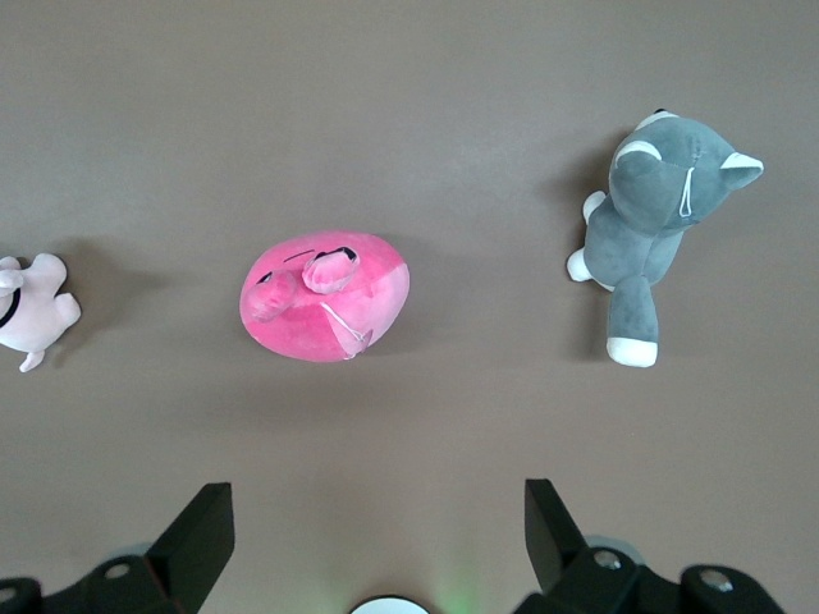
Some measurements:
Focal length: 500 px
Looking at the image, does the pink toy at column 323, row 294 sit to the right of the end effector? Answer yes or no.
no

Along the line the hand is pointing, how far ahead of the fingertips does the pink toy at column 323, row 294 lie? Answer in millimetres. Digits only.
319

